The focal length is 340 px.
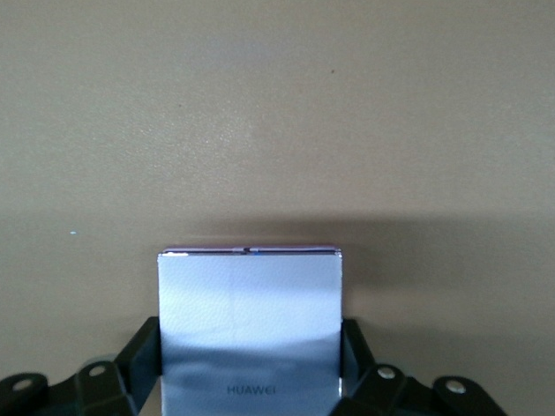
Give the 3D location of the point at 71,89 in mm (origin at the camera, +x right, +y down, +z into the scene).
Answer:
(-90, -52, 148)

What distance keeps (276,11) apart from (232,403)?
0.532ft

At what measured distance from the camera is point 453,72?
0.142 meters

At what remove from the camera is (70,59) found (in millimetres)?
147

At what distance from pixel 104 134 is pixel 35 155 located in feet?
0.107

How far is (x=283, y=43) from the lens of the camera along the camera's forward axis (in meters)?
0.143

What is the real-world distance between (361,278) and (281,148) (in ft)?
0.213

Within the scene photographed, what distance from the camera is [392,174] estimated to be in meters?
0.145

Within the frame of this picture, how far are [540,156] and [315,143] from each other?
95mm

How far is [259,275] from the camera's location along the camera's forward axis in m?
0.134

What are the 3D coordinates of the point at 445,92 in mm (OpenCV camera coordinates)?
(71, -49, 143)

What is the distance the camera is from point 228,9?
0.470 ft

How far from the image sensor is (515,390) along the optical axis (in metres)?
0.146

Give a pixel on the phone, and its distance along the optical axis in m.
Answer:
(251, 322), 0.134 m

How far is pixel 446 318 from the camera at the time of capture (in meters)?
0.146
